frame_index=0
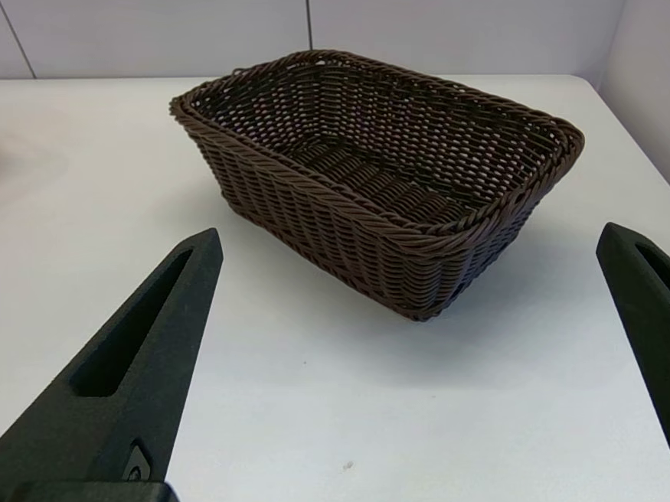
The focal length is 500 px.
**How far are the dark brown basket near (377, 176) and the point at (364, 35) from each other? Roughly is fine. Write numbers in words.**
thirty centimetres

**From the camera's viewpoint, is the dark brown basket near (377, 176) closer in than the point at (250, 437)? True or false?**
false

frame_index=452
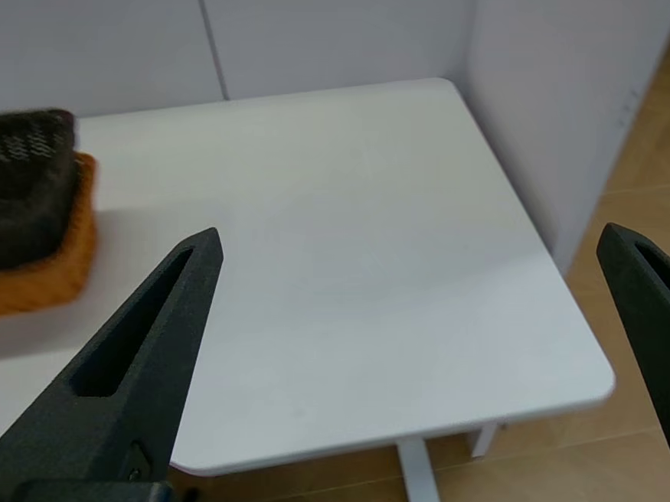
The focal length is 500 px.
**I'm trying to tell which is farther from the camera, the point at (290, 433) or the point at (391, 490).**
the point at (391, 490)

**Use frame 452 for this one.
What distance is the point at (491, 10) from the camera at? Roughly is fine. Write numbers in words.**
seventy-five centimetres

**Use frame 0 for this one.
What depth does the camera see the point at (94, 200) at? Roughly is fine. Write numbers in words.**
fifty-six centimetres

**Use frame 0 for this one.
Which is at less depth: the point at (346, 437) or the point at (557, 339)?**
the point at (346, 437)

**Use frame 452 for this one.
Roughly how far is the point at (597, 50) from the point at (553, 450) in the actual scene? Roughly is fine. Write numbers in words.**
eighty-eight centimetres

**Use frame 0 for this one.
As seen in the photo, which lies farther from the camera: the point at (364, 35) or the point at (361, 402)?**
the point at (364, 35)

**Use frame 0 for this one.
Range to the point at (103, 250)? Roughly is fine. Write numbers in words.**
forty-nine centimetres

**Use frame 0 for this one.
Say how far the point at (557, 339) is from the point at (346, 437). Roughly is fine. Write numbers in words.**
eighteen centimetres

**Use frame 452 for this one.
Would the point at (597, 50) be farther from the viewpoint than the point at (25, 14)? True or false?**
false

